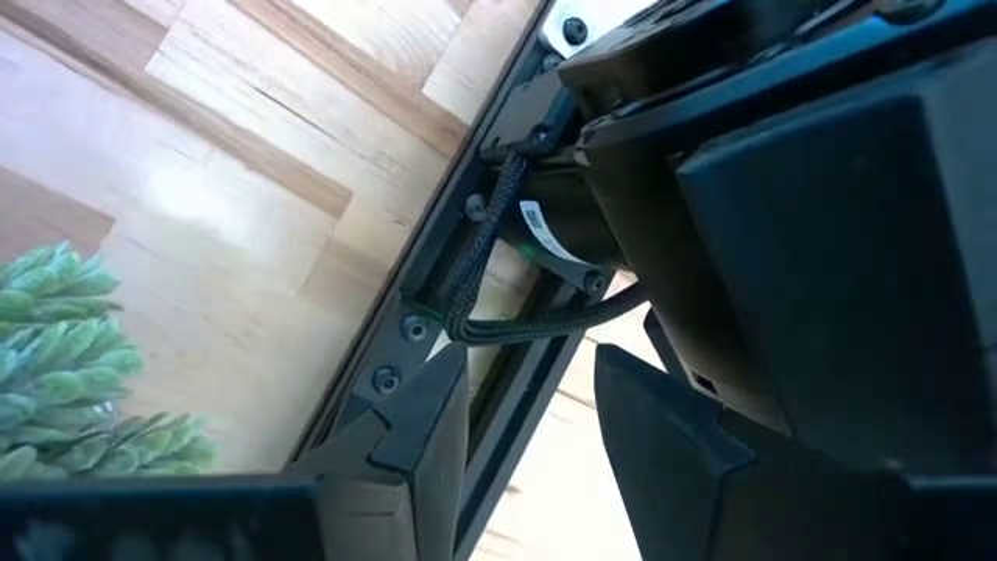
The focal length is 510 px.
State whether the plant at (70, 357) appears left or right of the gripper.

Pretty sure it's left.

What's the distance to the plant at (70, 357) from the camera position in centimetres? Roughly is fine.

It's about 8 centimetres away.

In the gripper's camera frame: up or down to point at the plant at (70, 357)?

Up, as the camera sees it.

